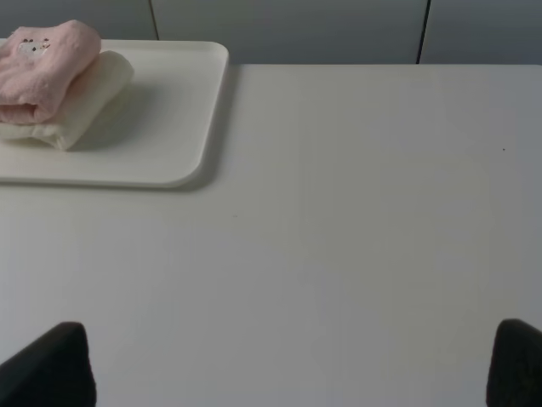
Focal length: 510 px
Query: Determine whether the surface at [241, 322] is positioned at a distance of less than 200 millimeters from the camera.
Result: nope
Query: distance from camera to the surface at [125, 381]? Reply in plain English.
Result: The surface at [125, 381] has a depth from the camera of 375 millimeters.
Query: Which is closer: the surface at [171, 94], the surface at [359, 262]? Reply in plain English.
Result: Of the surface at [359, 262] and the surface at [171, 94], the one nearer the lens is the surface at [359, 262].
Query: From where the camera stands, is the surface at [303, 26] or the surface at [259, 269] closer? Reply in plain English.
Result: Between the surface at [303, 26] and the surface at [259, 269], the one closer to the camera is the surface at [259, 269].
Query: For this image, determine the depth of the surface at [387, 270]. Reply in plain English.
Result: The distance between the lens and the surface at [387, 270] is 435 millimeters.
Query: Please determine how far apart the surface at [171, 94] and the surface at [359, 262] are. Reply in plain English.
Result: The distance of the surface at [171, 94] from the surface at [359, 262] is about 315 millimeters.
Query: Compute the norm of the vector from the surface at [259, 269] to the surface at [303, 26]. Reply in plain English.
Result: Measured in 3D, the distance from the surface at [259, 269] to the surface at [303, 26] is 387 millimeters.
Query: Can you estimate how far the surface at [241, 322] is from the surface at [125, 381]? Reply in plain English.
Result: The distance of the surface at [125, 381] from the surface at [241, 322] is about 95 millimeters.
